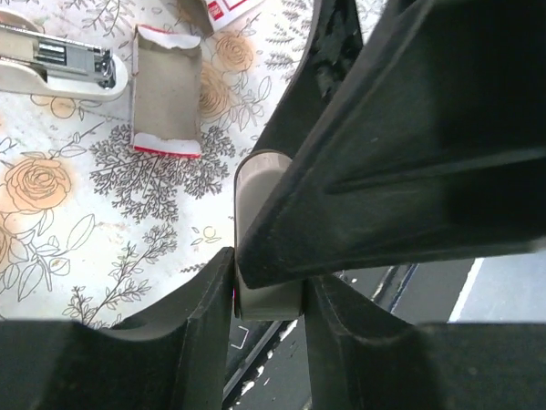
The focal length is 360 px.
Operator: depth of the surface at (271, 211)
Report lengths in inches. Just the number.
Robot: 3.6
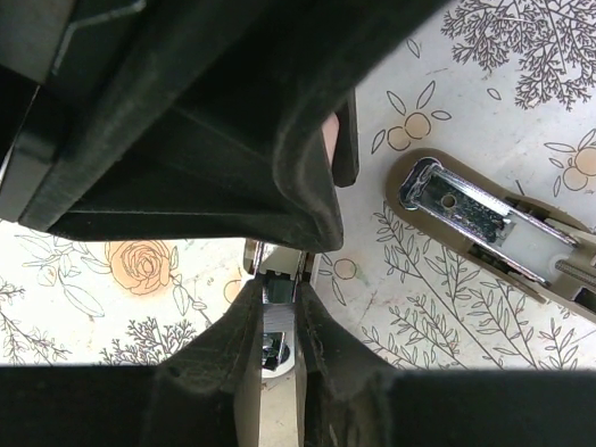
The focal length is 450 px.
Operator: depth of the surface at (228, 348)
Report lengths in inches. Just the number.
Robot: 3.5
